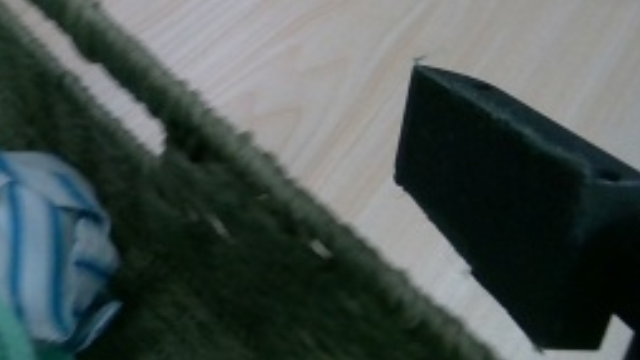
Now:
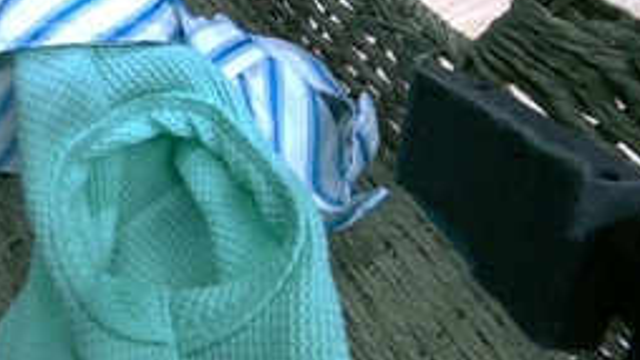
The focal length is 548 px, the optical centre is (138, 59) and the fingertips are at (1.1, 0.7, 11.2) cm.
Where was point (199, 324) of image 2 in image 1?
out of view
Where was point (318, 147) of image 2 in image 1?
[60, 268]
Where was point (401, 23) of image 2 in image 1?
[109, 144]
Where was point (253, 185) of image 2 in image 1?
out of view
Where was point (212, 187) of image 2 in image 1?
out of view
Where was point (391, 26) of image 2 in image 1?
[103, 146]
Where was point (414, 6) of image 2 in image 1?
[116, 130]
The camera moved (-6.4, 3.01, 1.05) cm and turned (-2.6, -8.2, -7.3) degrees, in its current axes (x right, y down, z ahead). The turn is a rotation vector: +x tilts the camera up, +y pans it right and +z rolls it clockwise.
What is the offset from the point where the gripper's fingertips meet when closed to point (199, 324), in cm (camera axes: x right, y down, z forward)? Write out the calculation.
In image 1: out of view, so can't triangulate
Depth ≈ 14.0 cm
Right of the camera = (x - centre x) · depth / focal length = (199 - 138) · 14.0 / 548 = 1.6 cm
Down from the camera = (y - centre y) · depth / focal length = (324 - 59) · 14.0 / 548 = 6.8 cm
From the fingertips = (right, down, depth) - fingertips = (1.6, 6.8, 14.0) - (1.1, 0.7, 11.2) = (0.5, 6.1, 2.8) cm
If I closed now, would that point be between the fingertips? no
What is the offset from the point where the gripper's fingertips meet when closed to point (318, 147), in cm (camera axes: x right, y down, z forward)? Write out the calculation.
In image 1: (60, 268)
Lens distortion: small
With the camera's turn undone = (60, 268) rotated by (2.6, 8.2, 7.3) degrees = (116, 231)
Parallax in x = 116 - 318 = -202 px
Pixels from centre = 116 - 138 = -22 px
Depth = (focal length · move right - pixels from centre · move ahead) / parallax = (548 · (-6.4) - (-22) · 1.05) / (-202) = (-3507.2 - (-23.1)) / (-202) = -3484.1 / (-202) = 17.2 cm
Right of the camera = (x - centre x) · depth / focal length = (318 - 138) · 17.2 / 548 = 5.6 cm
Down from the camera = (y - centre y) · depth / focal length = (147 - 59) · 17.2 / 548 = 2.8 cm
From the fingertips = (right, down, depth) - fingertips = (5.6, 2.8, 17.2) - (1.1, 0.7, 11.2) = (4.5, 2.1, 6.0) cm
If I closed now, would that point be between the fingertips? no
